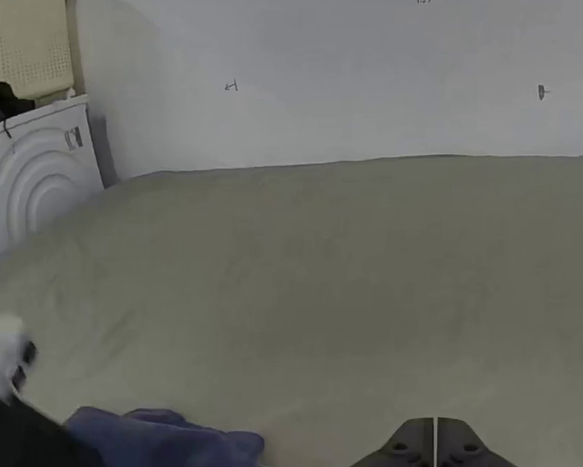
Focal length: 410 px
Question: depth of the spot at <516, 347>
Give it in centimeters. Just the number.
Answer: 36.3

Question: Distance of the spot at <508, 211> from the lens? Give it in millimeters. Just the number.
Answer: 659

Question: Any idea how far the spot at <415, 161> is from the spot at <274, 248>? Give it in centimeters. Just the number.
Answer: 58.0

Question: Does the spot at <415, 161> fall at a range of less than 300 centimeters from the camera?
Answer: Yes.

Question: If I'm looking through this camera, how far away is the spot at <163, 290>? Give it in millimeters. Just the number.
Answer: 641

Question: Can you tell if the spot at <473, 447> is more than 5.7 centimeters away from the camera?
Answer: Yes.

